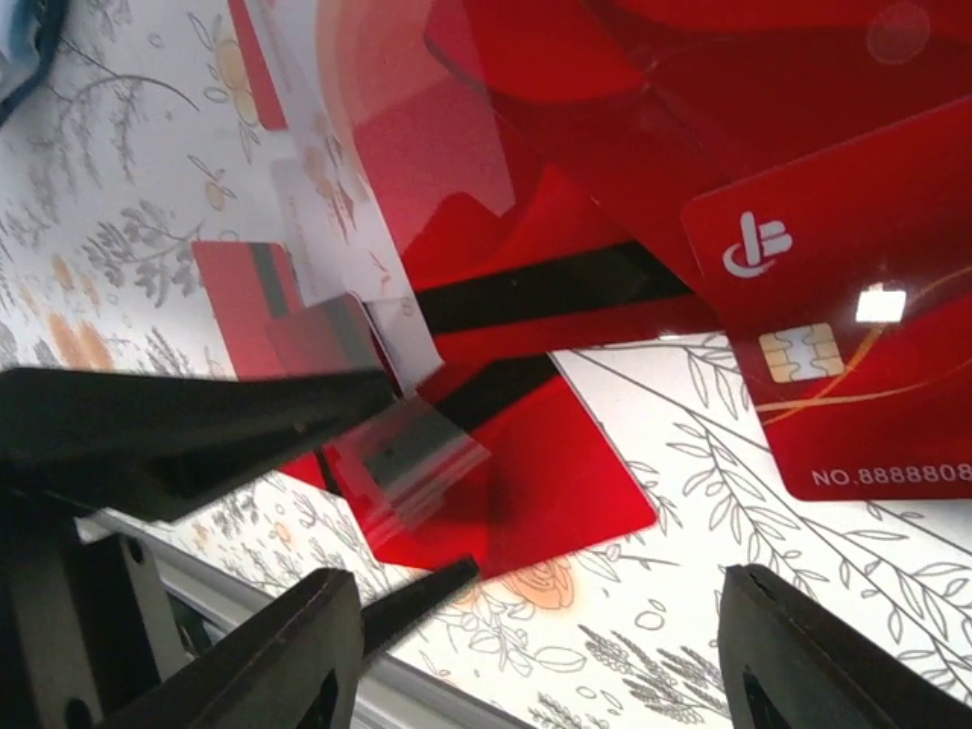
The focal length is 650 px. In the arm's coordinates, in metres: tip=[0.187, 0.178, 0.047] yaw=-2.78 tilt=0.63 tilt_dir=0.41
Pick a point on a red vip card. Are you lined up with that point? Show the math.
Red vip card: pixel (940, 261)
Where the gripper would land if lowered vertically: (678, 467)
Offset right in the image ≈ 0.034 m
Offset up in the image ≈ 0.047 m
Image right, in the arm's axes = (cos(yaw), sin(yaw)) = (cos(-2.78), sin(-2.78)) = (-0.935, -0.354)
Image up, in the arm's axes = (-sin(yaw), cos(yaw)) = (0.354, -0.935)
Move = offset right × image right + offset up × image up = 0.034 × (-0.935, -0.354) + 0.047 × (0.354, -0.935) = (-0.015, -0.056) m
Target = tip + move = (0.187, 0.178) + (-0.015, -0.056) = (0.172, 0.122) m
Length of the move = √((-0.015)² + (-0.056)²) = 0.058 m
Lined up (within 0.02 m)? 0.058 ≥ 0.02, so no
